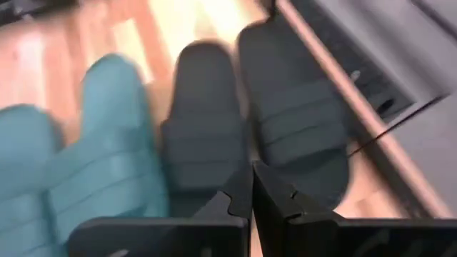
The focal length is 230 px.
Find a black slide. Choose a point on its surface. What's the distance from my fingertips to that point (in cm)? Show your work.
Where the fingertips would meet: pixel (252, 168), depth ≈ 10.9 cm
Black slide: pixel (297, 109), depth ≈ 23.2 cm
Forward = object depth - fingertip depth = 23.2 - 10.9 = 12.3 cm
Right of the fingertips ≈ 5.7 cm
Down from the fingertips ≈ -3.8 cm
Straight-line distance = √(forward² + right² + down²) = √(12.3² + 5.7² + (-3.8)²) = 14.1 cm
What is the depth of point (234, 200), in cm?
6.7
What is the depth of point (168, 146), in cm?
22.9
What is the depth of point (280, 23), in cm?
31.0
